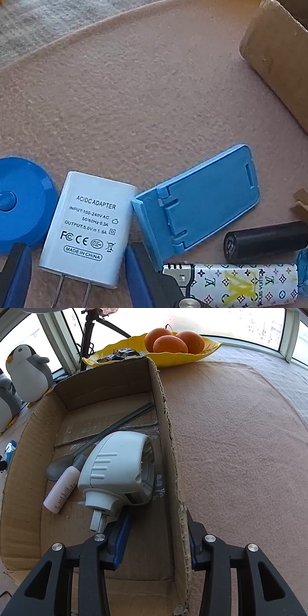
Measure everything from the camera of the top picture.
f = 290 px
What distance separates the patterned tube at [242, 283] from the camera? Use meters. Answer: 0.131m
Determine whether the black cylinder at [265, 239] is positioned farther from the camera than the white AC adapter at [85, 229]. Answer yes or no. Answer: yes
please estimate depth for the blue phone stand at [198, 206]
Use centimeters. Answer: 14.1cm
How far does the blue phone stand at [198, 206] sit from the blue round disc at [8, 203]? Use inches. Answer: 3.6in
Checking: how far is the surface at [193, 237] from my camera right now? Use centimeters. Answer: 13.9cm
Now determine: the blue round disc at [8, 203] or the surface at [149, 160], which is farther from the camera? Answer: the surface at [149, 160]
